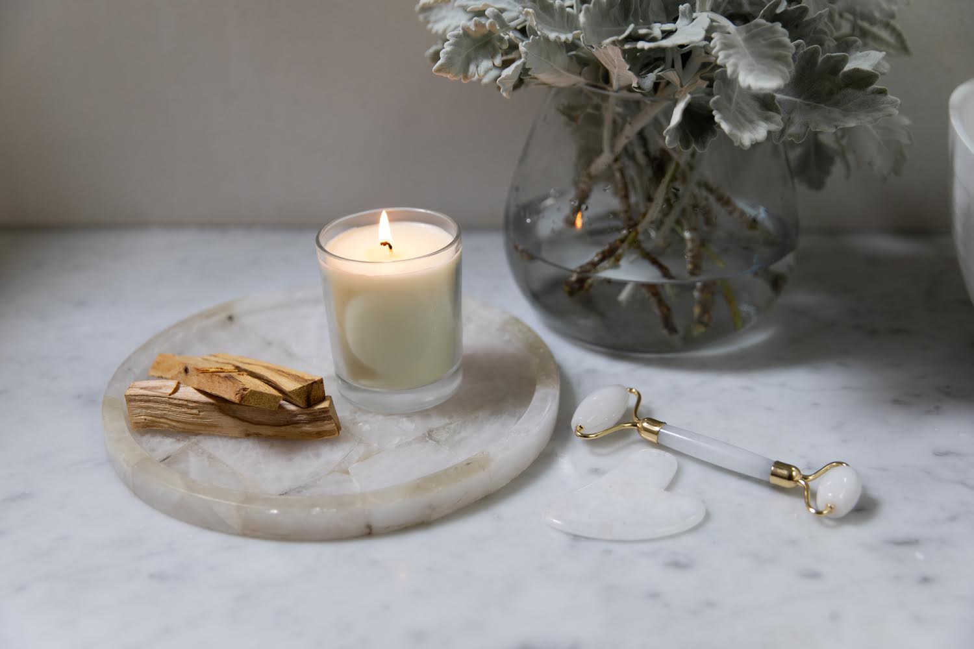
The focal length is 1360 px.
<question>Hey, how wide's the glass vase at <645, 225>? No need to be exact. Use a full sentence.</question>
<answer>To fit around the glass vase at <645, 225>, the fingers should spread 16cm.</answer>
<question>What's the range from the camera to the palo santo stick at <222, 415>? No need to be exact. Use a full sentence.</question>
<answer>The palo santo stick at <222, 415> sits 72cm from the camera.</answer>
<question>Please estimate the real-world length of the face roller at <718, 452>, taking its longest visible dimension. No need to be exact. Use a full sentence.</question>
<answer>A ruler laid along the face roller at <718, 452> would read about 15cm.</answer>
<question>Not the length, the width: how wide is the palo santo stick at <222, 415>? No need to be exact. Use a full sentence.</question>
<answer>Measured across, the palo santo stick at <222, 415> comes to 2cm.</answer>
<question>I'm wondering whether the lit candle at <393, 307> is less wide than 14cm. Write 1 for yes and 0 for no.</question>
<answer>1</answer>
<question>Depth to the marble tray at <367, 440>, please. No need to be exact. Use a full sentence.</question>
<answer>The camera is separated from the marble tray at <367, 440> by 72cm.</answer>
